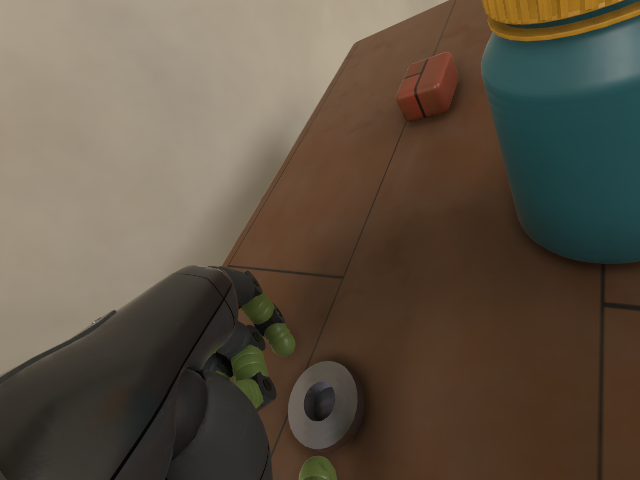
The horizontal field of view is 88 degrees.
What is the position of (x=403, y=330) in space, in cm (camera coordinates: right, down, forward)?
(4.7, 5.1, 18.8)

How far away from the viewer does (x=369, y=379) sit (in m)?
0.182

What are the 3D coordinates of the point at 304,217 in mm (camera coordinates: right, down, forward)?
(-14, -21, 306)

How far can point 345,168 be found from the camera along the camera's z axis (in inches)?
12.47

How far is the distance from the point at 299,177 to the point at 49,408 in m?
0.310

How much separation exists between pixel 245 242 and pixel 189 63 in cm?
36.3

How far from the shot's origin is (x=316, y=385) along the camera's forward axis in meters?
0.189

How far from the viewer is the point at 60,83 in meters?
0.402

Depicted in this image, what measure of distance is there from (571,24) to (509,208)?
122 millimetres

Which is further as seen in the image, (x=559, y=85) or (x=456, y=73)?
(x=456, y=73)

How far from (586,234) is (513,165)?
1.64 inches

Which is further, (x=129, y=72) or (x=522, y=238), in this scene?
(x=129, y=72)

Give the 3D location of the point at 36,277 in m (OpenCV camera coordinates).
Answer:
(-0.328, 0.043, 0.387)

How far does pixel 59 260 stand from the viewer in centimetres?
40.3

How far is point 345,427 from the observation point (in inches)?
6.51

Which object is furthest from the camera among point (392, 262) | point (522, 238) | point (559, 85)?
point (392, 262)

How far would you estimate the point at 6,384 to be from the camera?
65mm

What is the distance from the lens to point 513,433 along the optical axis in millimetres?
136

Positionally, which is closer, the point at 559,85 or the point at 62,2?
the point at 559,85

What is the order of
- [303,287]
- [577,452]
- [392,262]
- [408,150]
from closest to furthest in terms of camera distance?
[577,452]
[392,262]
[303,287]
[408,150]

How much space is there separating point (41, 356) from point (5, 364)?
423 mm

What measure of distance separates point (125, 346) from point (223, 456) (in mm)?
38

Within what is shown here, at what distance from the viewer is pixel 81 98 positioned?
419mm
